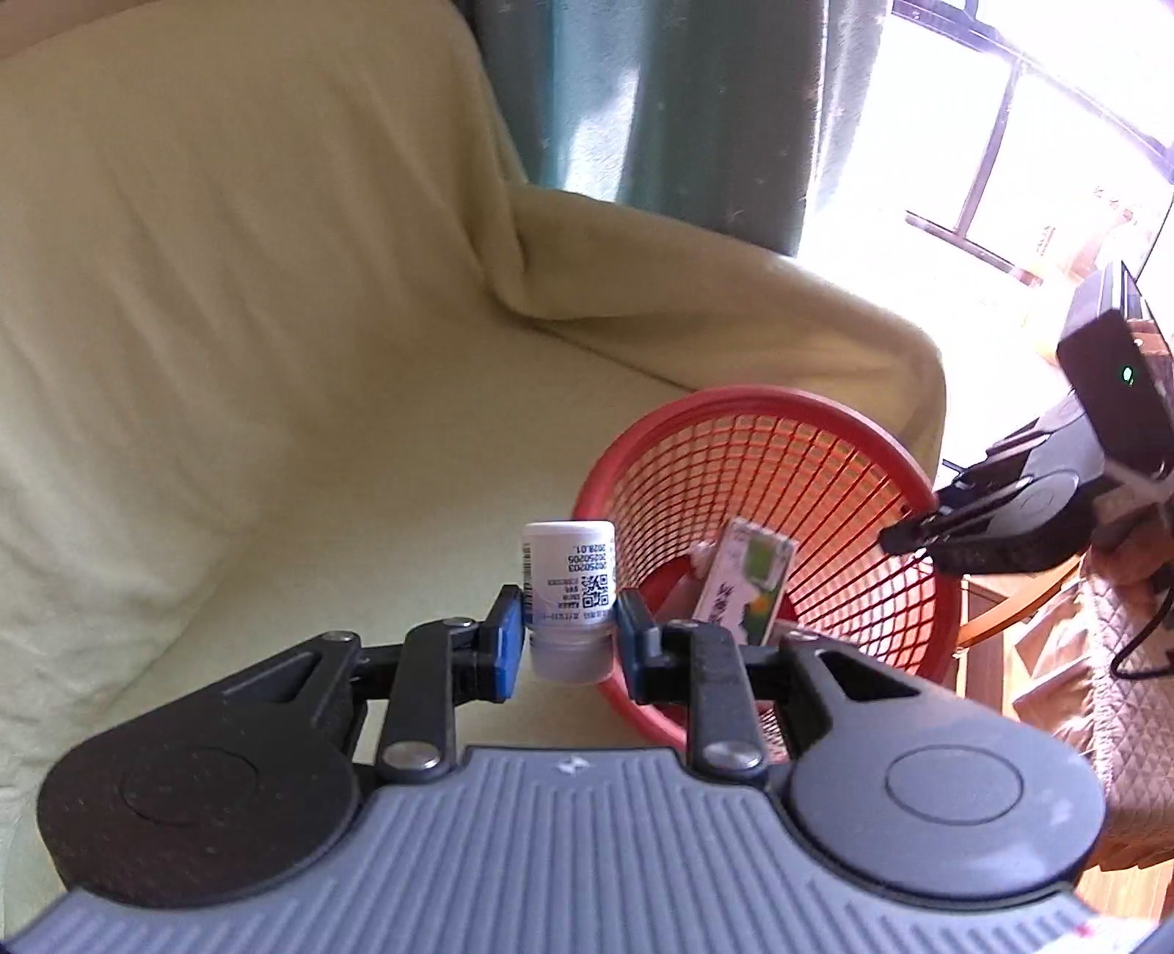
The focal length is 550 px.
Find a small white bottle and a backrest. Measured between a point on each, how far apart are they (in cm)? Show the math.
Small white bottle: pixel (567, 588), depth ~ 13.5 cm
Backrest: pixel (221, 257), depth ~ 29.2 cm
Gap across the image ~ 30.0 cm
Depth gap = 29.2 - 13.5 = 15.7 cm
Distance = sqrt(gap across the image**2 + depth gap**2) = sqrt(30.0**2 + 15.7**2) = 33.9 cm
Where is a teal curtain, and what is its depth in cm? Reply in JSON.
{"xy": [661, 111], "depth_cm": 54.1}
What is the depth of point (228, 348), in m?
0.318
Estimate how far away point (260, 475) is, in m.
0.378
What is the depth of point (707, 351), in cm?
56.1
